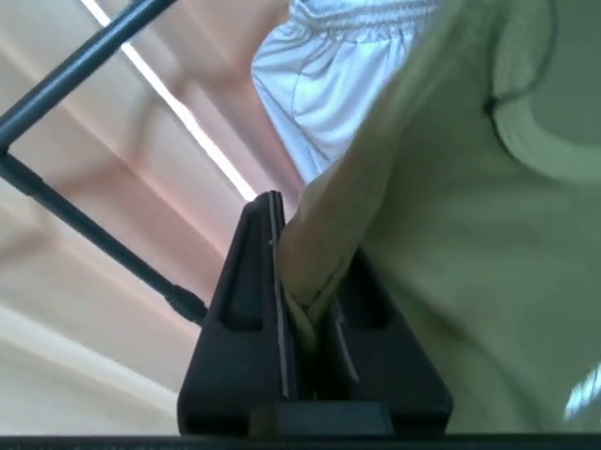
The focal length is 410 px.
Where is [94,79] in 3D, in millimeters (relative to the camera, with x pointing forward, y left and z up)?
(510, 267, 190)

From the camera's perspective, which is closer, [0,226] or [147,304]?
[0,226]

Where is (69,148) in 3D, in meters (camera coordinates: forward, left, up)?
(0.552, 0.326, 0.109)

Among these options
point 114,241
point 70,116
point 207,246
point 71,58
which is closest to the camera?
point 71,58

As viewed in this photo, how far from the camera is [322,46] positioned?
519 mm

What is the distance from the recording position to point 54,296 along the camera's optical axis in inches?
24.80

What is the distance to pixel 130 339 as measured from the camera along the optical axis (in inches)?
29.78

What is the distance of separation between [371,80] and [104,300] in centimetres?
57.0

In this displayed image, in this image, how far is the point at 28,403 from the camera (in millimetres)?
717

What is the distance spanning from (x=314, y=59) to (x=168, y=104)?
8.10 inches

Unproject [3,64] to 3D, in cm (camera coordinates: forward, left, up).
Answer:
(47.5, 36.9, 20.0)

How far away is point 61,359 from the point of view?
0.725 meters

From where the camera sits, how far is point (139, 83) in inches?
20.59

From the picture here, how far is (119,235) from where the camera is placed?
623 millimetres

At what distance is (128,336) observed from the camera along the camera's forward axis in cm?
75.1

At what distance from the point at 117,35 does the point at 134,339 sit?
59.4 centimetres

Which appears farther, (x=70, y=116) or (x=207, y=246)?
(x=207, y=246)

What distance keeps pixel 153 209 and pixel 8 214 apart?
0.702 ft

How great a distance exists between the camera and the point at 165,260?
704 mm

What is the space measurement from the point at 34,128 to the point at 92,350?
0.393 m

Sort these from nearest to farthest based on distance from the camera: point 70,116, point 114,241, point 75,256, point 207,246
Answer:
point 114,241
point 70,116
point 75,256
point 207,246

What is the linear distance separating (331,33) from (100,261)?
52.3cm
